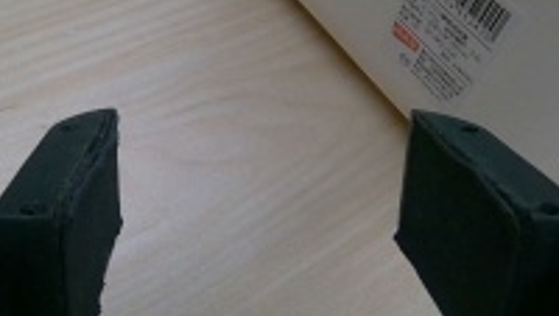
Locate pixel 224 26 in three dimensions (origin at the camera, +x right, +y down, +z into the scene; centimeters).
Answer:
(-1.9, -4.6, 20.8)

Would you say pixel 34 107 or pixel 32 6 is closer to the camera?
pixel 34 107

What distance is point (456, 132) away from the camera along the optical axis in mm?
96

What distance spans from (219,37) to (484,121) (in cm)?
9.1

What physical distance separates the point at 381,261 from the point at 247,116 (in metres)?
0.059

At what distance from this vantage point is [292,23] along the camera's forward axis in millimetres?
214

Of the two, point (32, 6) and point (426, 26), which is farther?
point (32, 6)

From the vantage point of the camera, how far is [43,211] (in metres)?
0.071

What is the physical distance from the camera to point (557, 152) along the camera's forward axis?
0.155 m

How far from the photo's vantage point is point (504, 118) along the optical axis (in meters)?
0.155

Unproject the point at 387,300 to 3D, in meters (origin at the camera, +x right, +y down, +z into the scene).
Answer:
(0.028, 0.037, 0.165)

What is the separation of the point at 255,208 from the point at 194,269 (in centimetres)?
2.5

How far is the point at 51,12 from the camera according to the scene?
0.200 m

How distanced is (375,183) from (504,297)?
10.6cm

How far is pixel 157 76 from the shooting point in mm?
192

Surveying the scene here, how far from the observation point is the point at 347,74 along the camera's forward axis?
205 mm

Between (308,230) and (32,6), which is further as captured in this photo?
(32,6)
